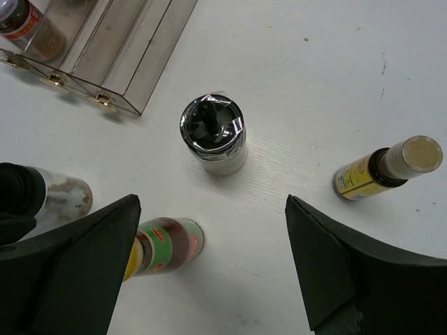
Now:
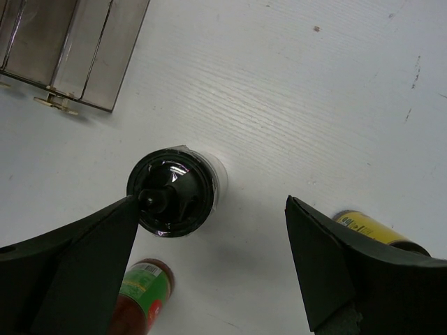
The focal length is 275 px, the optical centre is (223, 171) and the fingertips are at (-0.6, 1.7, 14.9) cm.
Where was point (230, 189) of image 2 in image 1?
[250, 157]
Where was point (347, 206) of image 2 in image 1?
[345, 164]
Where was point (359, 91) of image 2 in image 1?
[343, 79]
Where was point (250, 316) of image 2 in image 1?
[273, 266]
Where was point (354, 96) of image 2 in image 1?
[339, 82]
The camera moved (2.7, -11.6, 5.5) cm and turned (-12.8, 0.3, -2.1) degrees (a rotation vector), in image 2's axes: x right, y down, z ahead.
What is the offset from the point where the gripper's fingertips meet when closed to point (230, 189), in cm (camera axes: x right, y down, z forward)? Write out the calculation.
Match in image 1: (250, 157)
Lens distortion: small
Without the rotation = (250, 157) rotated by (12.8, -0.3, 2.1) degrees = (251, 95)
Disparity in y = 95 - 189 = -94 px
Pixels from centre = 95 - 171 = -76 px
Depth = (focal length · move down - pixels from centre · move ahead) / disparity = (275 · (-11.6) - (-76) · 5.5) / (-94) = (-3190 - (-418)) / (-94) = -2772 / (-94) = 29.5 cm
Right of the camera = (x - centre x) · depth / focal length = (230 - 223) · 29.5 / 275 = 0.8 cm
Down from the camera = (y - centre y) · depth / focal length = (189 - 171) · 29.5 / 275 = 1.9 cm
Offset = (right, down, depth) - fingertips = (0.8, 1.9, 29.5) - (-0.6, 1.7, 14.9) = (1.4, 0.2, 14.6) cm
Between the fingers? no
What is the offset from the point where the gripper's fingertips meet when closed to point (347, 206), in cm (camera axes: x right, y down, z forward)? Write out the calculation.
Match in image 1: (345, 164)
Lens distortion: small
Without the rotation = (345, 164) rotated by (12.8, -0.3, 2.1) degrees = (348, 106)
Disparity in y = 106 - 206 = -100 px
Pixels from centre = 106 - 171 = -65 px
Depth = (focal length · move down - pixels from centre · move ahead) / disparity = (275 · (-11.6) - (-65) · 5.5) / (-100) = (-3190 - (-357.5)) / (-100) = -2832.5 / (-100) = 28.3 cm
Right of the camera = (x - centre x) · depth / focal length = (347 - 223) · 28.3 / 275 = 12.8 cm
Down from the camera = (y - centre y) · depth / focal length = (206 - 171) · 28.3 / 275 = 3.6 cm
Offset = (right, down, depth) - fingertips = (12.8, 3.6, 28.3) - (-0.6, 1.7, 14.9) = (13.4, 1.9, 13.4) cm
Between the fingers? no
